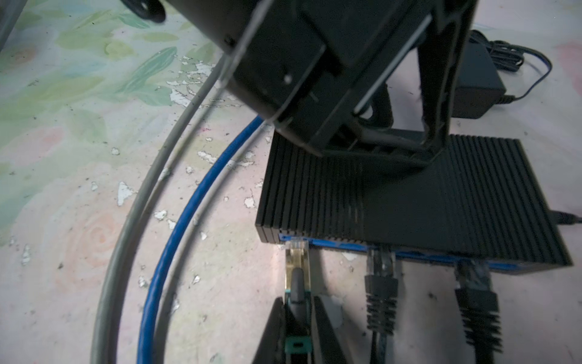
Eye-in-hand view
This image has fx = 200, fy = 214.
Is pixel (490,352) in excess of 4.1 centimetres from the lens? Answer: yes
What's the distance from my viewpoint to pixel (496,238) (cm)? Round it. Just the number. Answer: 10
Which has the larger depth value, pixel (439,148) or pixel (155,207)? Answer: pixel (155,207)
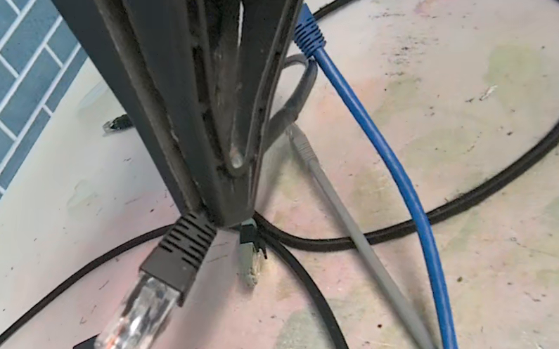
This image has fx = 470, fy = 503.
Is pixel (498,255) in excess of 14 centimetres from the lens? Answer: yes
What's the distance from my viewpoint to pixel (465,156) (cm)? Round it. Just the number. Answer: 30
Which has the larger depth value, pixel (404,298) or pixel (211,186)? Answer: pixel (404,298)
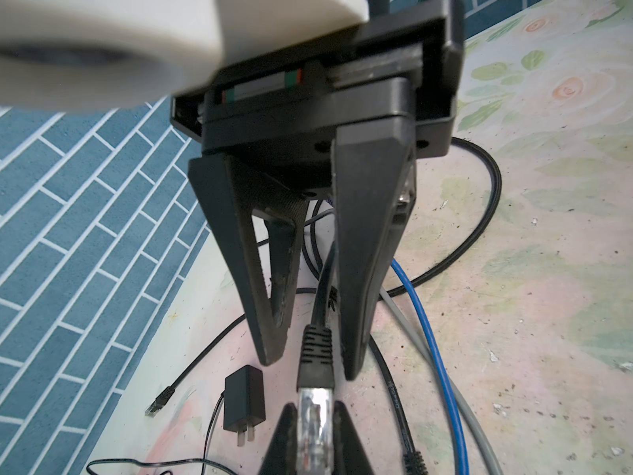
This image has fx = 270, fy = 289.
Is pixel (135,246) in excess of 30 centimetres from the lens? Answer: yes
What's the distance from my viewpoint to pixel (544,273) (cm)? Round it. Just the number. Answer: 20
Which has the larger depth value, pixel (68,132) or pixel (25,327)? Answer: pixel (68,132)
